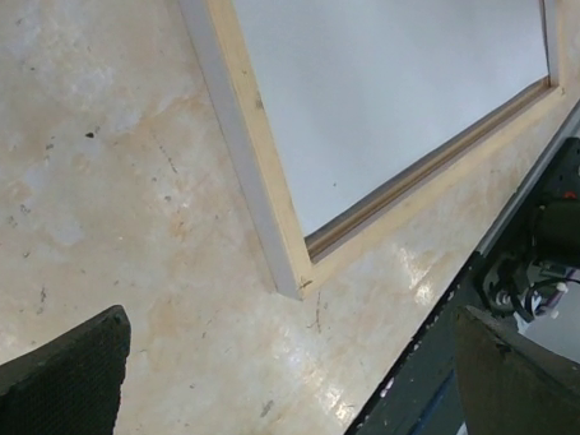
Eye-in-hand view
Query: Taking pixel (x=68, y=315) as the closer one, how much farther is pixel (x=275, y=294)?
Result: roughly 3.2 inches
Query: what depth is pixel (x=400, y=32) at
Result: roughly 14.4 inches
Query: Along the optical axis, what's the offset from pixel (x=179, y=306) to pixel (x=399, y=385)?
Result: roughly 5.2 inches
Query: distance camera pixel (x=385, y=218)
Result: roughly 14.0 inches
Query: Estimate how far from the lens pixel (x=42, y=24) is.
Result: roughly 8.9 inches
Query: How far apart are pixel (x=179, y=306) and pixel (x=385, y=218) in real space, point to point?
Result: roughly 5.7 inches
